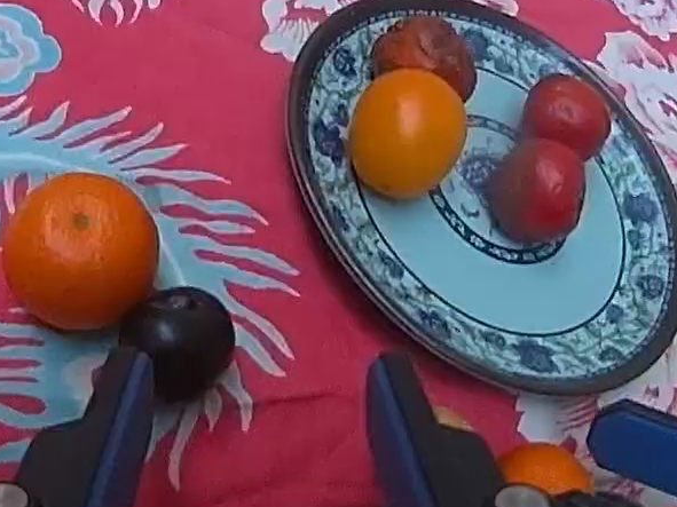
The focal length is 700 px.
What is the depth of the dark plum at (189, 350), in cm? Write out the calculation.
True size: about 2.3 cm
Edges: (152, 295), (212, 384)
Size in the image = sqrt((212 - 152)^2 + (384 - 295)^2) = 107 px
Depth = focal length * true size / size in the image = 700 * 2.3 / 107 = 15.0 cm
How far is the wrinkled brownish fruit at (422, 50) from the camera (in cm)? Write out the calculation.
True size: about 3.1 cm
Edges: (379, 37), (475, 67)
Size in the image = sqrt((475 - 379)^2 + (67 - 37)^2) = 101 px
Depth = focal length * true size / size in the image = 700 * 3.1 / 101 = 21.5 cm
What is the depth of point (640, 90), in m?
0.284
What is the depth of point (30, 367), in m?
0.149
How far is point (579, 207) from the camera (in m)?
0.190
